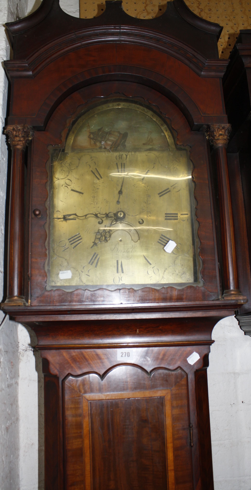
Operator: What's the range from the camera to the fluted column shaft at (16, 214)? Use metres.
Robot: 1.31 metres.
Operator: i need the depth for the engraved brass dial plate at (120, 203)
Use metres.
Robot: 1.36 metres.
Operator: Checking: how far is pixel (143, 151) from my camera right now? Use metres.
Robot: 1.40 metres.
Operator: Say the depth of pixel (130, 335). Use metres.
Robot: 1.31 metres.
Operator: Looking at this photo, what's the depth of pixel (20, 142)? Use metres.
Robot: 1.35 metres.
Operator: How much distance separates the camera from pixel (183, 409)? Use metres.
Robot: 1.29 metres.
